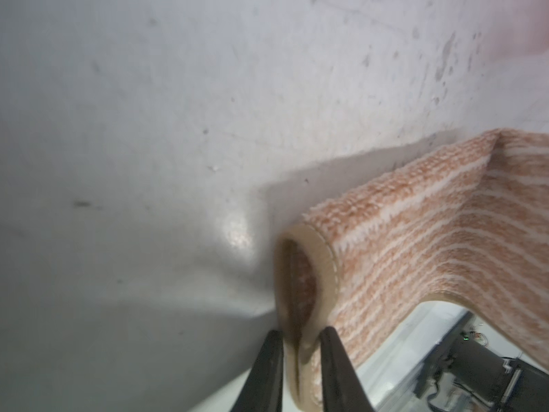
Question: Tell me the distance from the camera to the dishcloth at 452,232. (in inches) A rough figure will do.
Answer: approx. 5 inches

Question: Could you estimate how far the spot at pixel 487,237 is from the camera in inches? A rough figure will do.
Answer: approx. 5 inches

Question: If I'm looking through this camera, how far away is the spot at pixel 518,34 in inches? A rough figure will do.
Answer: approx. 5 inches

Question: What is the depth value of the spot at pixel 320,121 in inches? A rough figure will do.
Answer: approx. 3 inches

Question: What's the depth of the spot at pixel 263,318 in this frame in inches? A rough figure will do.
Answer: approx. 4 inches

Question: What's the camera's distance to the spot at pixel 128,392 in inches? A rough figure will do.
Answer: approx. 3 inches

